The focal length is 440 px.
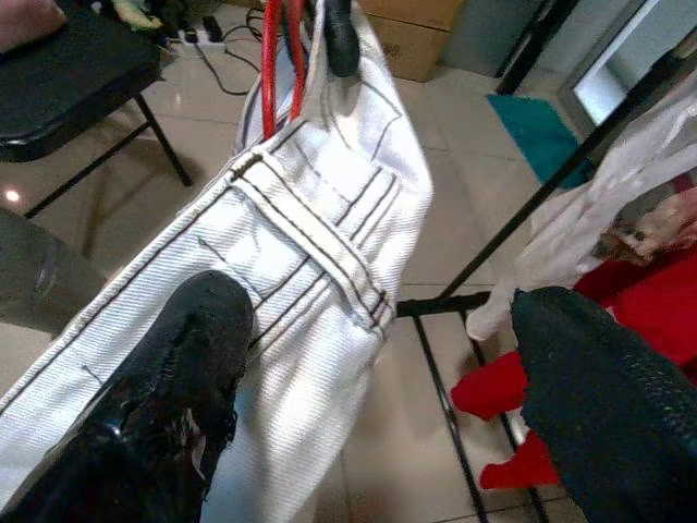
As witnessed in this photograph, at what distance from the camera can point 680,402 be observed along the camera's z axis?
0.06 m

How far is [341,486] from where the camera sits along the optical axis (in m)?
0.83

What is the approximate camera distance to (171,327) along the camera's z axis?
2.94 inches

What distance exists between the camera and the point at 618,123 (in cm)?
68.5

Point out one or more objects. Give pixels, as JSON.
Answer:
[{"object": "denim", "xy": [316, 272]}]

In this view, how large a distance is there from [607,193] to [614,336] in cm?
71.7

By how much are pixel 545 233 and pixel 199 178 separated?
814mm

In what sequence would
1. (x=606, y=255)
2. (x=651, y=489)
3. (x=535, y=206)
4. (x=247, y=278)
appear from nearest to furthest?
(x=651, y=489) < (x=247, y=278) < (x=606, y=255) < (x=535, y=206)

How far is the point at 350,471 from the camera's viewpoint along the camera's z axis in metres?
0.85

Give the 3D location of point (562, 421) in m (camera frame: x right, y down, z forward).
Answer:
(0.040, 0.031, 0.081)

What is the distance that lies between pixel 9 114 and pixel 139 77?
0.760ft

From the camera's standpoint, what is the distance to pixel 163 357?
0.222ft

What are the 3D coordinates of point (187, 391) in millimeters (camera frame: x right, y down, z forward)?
(-24, 20, 65)

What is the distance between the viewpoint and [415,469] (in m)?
0.88

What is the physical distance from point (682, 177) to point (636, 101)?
0.855 feet

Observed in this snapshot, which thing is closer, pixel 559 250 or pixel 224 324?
pixel 224 324

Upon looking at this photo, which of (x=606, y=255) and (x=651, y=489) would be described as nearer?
(x=651, y=489)

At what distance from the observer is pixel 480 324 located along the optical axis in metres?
0.82
